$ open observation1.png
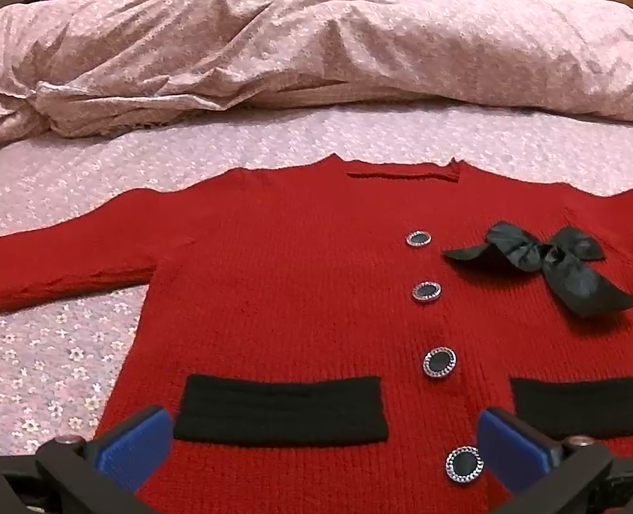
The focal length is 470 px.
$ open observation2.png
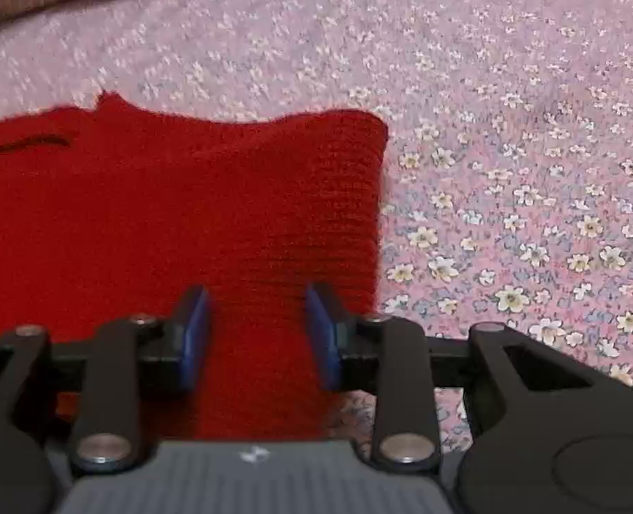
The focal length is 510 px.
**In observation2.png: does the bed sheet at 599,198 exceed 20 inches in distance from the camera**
No

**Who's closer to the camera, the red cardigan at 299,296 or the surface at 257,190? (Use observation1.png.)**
The red cardigan at 299,296

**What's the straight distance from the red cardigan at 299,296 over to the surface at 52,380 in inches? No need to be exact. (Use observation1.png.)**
About 8 inches

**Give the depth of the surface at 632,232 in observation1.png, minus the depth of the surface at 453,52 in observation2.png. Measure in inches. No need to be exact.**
4 inches

